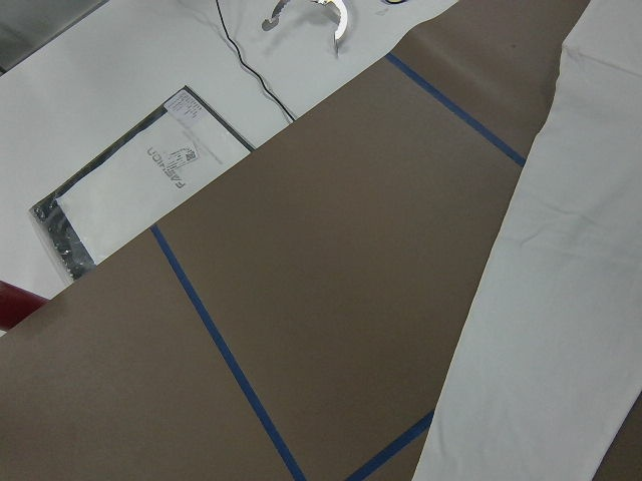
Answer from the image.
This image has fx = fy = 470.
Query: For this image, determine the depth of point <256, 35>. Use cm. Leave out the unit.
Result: 88.1
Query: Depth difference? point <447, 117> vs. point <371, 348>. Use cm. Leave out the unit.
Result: 9.3
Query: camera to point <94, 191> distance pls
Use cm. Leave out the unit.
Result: 80.8
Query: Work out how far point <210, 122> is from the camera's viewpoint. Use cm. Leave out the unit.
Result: 81.4
